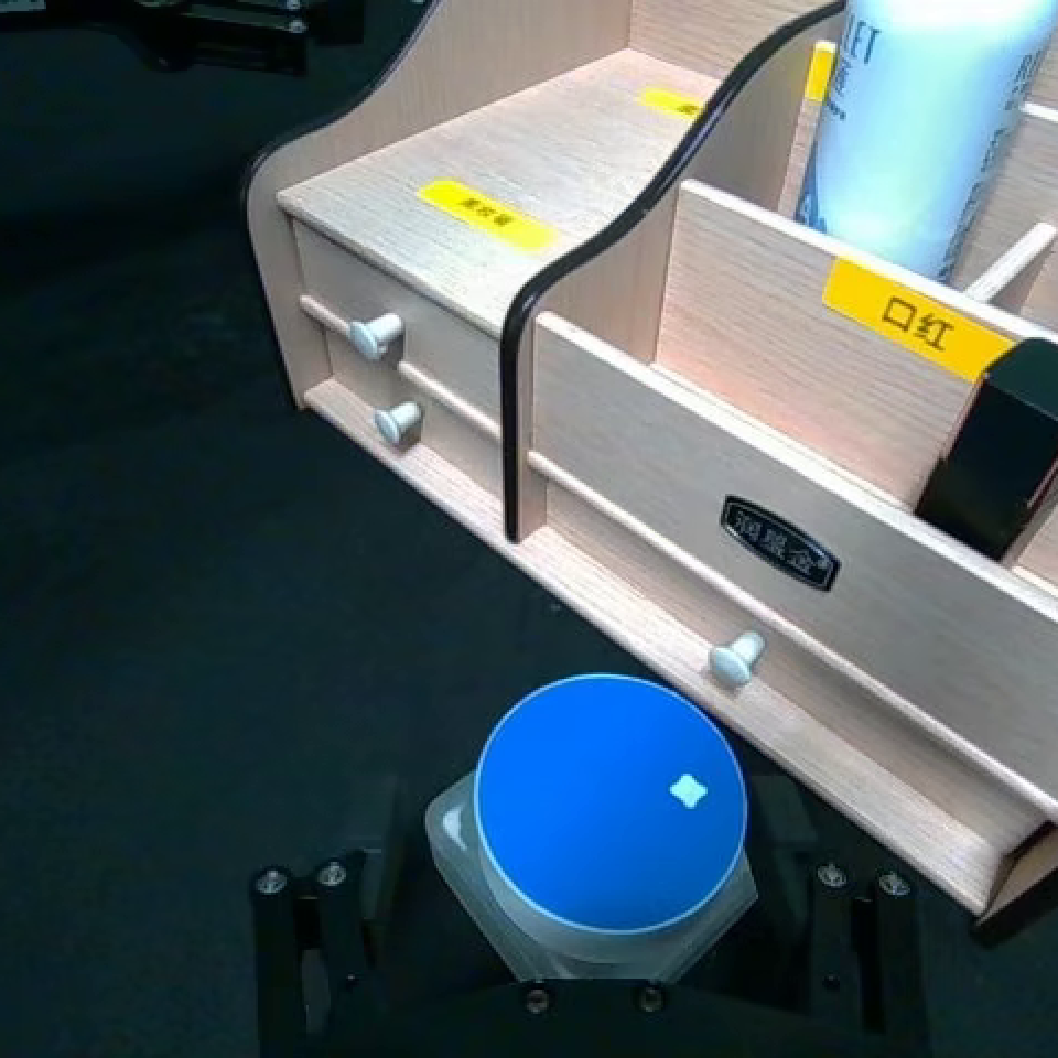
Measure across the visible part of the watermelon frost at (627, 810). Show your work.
Actual size ≈ 6.8 cm
Opposite edges: (492, 946), (713, 725)
Size in the image = √((713 - 492)² + (946 - 725)²) = 313 px
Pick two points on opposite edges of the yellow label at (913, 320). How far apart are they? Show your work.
Actual size ≈ 1.2 cm
Opposite edges: (901, 345), (924, 298)
Size in the image = √((924 - 901)² + (345 - 298)²) = 52 px
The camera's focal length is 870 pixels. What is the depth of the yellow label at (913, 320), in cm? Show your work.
Depth = focal length · actual size / size in the image = 870 · 1.2 / 52 = 20.1 cm
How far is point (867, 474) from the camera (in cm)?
24.0
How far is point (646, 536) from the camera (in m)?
0.230
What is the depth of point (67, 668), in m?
0.251
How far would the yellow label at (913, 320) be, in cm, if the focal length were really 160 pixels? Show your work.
Depth = focal length · actual size / size in the image = 160 · 1.2 / 52 = 3.7 cm
